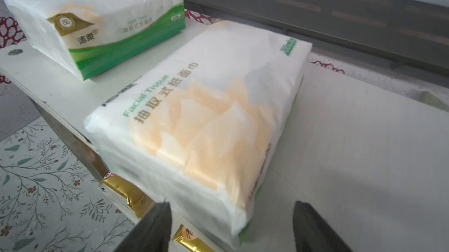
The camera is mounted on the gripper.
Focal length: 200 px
Figure out the three-component gripper-frame offset to the green tag at (287, 48). Reply in plain English.
Head 4.1 cm to the right, 5.2 cm up and 9.0 cm forward.
Which side of the fingers is the white tissue pack at (90, 21) on, and how far over? Reply in plain English.
11.9 cm to the left.
In gripper-forward terms, how far away is the white tissue pack at (90, 21) from the tips? Reply in plain English.
11.6 cm more.
Vertical misalignment, gripper frame, to the white tissue pack at (90, 21): how much and which way? Reply in plain English.
Looks like 6.6 cm up.
